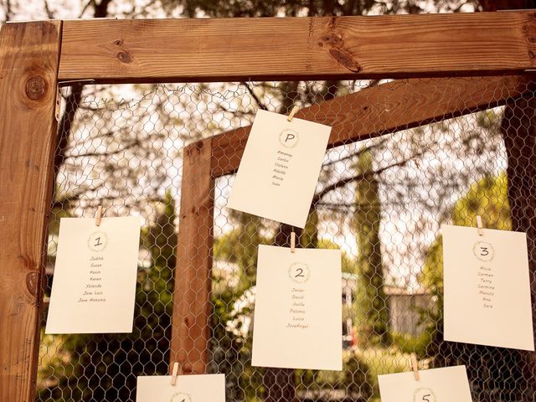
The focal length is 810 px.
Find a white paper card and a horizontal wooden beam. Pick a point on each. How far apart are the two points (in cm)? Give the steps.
White paper card: at (298, 309), depth ≈ 164.0 cm
Horizontal wooden beam: at (385, 110), depth ≈ 199.3 cm
Offset in the image plane ≈ 49.4 cm
Depth offset = 199.3 − 164.0 = 35.3 cm
Distance = √(offset in the image plane² + depth offset²) = √(49.4² + 35.3²) = 60.7 cm
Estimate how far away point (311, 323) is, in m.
1.634
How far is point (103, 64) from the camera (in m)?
1.670
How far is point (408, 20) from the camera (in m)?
1.689
